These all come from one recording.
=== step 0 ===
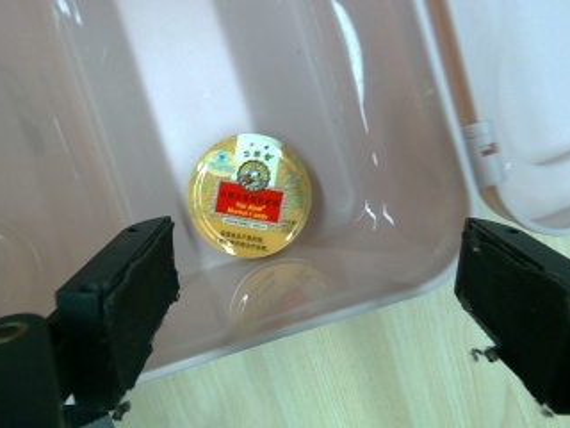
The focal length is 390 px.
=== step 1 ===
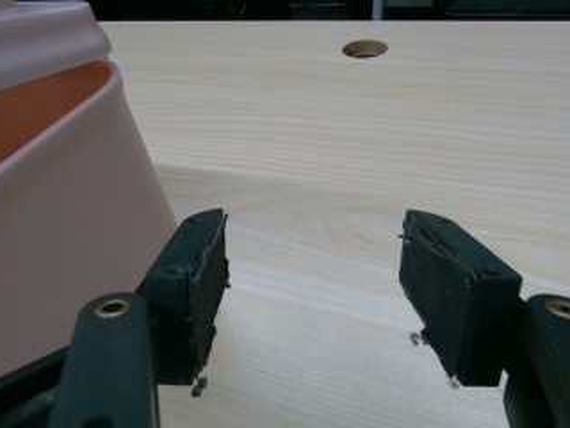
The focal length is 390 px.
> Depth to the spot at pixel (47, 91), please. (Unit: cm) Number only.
18.2
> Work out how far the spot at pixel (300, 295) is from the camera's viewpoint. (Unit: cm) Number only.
21.5
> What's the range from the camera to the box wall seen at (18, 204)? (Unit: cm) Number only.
11.2
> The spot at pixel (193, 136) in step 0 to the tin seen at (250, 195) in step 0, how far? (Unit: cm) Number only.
5.6
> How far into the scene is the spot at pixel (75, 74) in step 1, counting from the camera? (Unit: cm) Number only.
16.7
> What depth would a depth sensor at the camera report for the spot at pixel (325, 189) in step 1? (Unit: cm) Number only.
27.4
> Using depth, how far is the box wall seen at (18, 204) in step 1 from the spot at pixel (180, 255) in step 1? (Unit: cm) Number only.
6.8
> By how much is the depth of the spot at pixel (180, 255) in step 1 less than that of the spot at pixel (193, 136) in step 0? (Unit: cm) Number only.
16.0
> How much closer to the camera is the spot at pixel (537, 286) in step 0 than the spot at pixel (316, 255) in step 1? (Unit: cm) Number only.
16.8
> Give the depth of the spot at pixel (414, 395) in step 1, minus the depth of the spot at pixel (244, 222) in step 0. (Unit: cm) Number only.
-4.6
